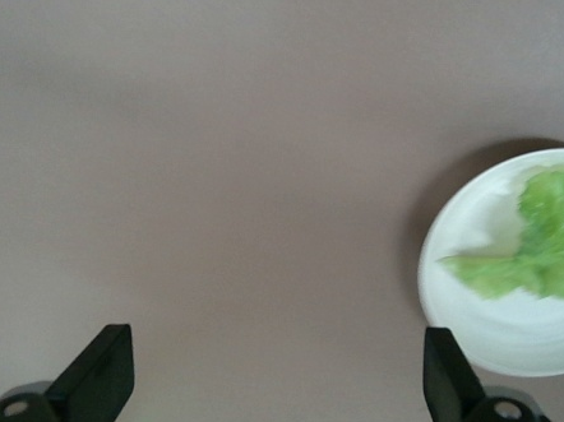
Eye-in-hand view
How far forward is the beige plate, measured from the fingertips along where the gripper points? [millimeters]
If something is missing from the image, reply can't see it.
306

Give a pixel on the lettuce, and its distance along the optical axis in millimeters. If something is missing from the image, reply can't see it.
(548,239), 442 millimetres

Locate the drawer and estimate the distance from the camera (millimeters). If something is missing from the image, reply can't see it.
can't see it

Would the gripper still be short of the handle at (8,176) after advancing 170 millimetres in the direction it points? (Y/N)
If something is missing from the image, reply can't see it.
can't see it

